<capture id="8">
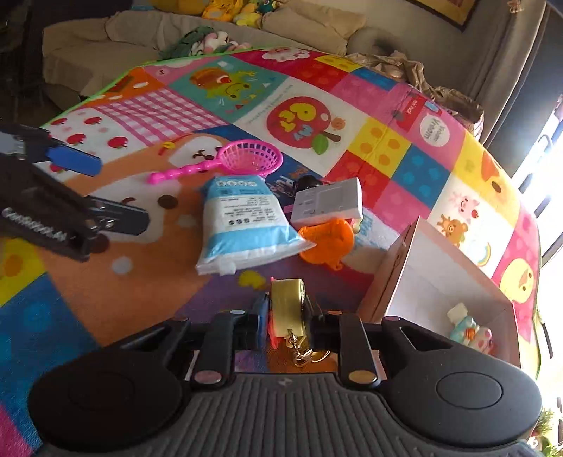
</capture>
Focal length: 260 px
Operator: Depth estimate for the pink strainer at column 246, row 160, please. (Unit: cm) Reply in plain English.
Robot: The pink strainer at column 246, row 160 sits about 34.1 cm away.
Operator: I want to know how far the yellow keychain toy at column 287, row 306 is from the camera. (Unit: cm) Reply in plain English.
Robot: The yellow keychain toy at column 287, row 306 sits about 12.8 cm away.
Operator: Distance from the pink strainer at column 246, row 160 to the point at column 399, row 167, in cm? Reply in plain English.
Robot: Estimated: 29.9 cm.
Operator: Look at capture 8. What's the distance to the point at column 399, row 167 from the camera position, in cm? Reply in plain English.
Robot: That's 46.0 cm.
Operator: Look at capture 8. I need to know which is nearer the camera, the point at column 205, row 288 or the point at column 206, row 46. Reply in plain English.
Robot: It looks like the point at column 205, row 288 is nearer.
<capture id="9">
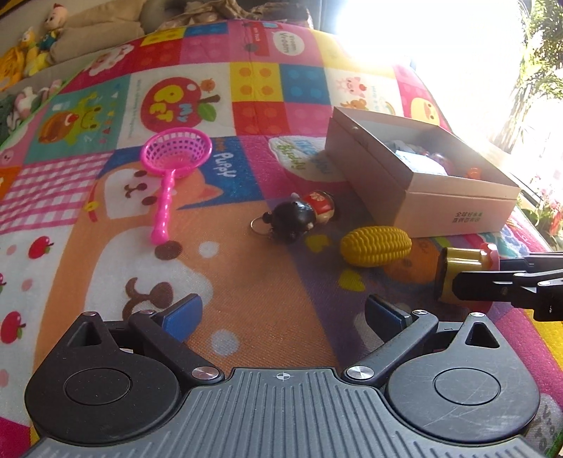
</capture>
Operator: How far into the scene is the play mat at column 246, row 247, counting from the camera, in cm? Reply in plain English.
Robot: Around 20.6 cm.
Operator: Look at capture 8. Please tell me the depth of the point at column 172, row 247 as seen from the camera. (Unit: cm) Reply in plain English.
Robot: About 21.6 cm.
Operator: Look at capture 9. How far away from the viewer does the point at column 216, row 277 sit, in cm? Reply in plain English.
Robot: That's 18.0 cm.
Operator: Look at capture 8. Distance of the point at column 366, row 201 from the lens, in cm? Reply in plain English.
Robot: Depth: 44.2 cm.
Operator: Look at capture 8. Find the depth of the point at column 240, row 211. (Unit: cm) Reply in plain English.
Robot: Its depth is about 21.5 cm.
